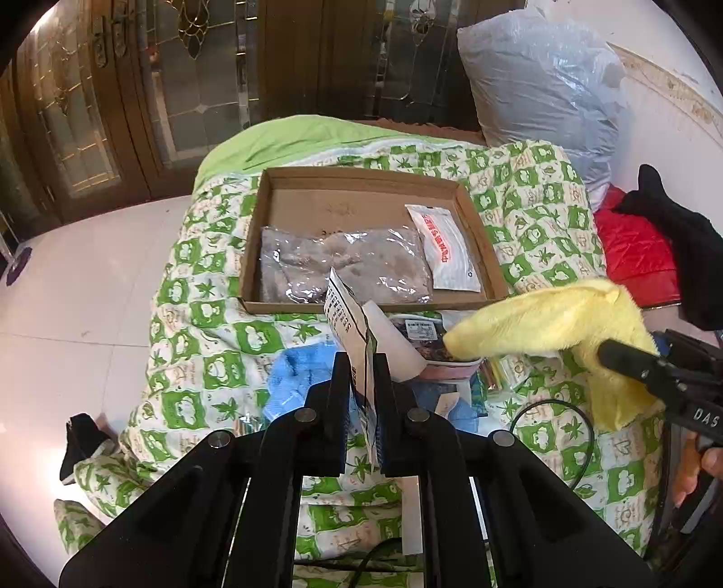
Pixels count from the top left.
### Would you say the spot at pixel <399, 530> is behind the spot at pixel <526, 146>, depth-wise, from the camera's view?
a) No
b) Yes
a

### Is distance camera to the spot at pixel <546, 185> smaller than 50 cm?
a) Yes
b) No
a

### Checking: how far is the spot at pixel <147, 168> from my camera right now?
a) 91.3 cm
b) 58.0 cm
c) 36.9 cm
a

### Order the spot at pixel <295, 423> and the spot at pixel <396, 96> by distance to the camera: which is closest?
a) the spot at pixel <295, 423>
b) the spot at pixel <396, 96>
a

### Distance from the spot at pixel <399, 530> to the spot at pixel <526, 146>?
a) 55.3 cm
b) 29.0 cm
a

